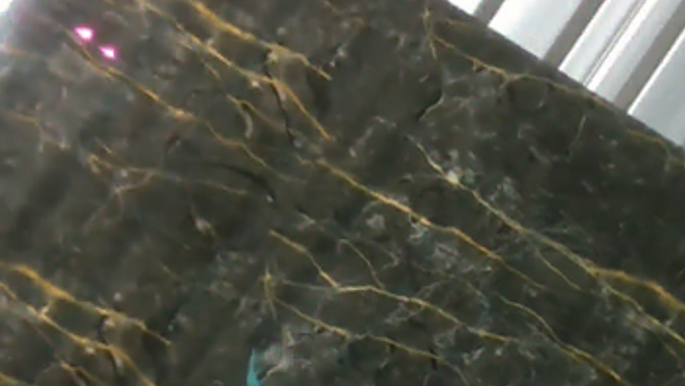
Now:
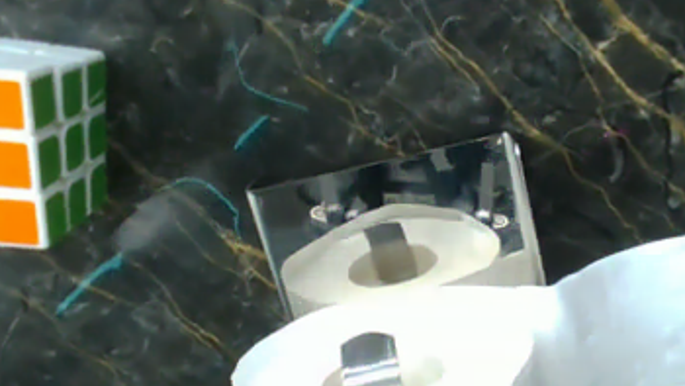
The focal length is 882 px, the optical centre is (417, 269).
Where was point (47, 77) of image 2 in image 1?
out of view
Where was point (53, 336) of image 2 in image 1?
out of view
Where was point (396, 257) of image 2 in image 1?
out of view
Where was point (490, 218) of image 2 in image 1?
out of view
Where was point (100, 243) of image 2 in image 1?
out of view
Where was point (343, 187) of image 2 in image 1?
out of view
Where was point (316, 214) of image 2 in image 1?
out of view
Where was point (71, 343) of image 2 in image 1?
out of view
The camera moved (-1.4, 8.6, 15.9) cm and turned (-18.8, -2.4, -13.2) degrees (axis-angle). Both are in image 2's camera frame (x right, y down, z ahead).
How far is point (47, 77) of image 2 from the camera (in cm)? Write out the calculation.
Match in image 1: out of view, so can't triangulate
Depth by eye: about 26.3 cm
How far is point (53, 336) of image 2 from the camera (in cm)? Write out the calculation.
Match in image 1: out of view, so can't triangulate
Depth by eye: about 34.6 cm
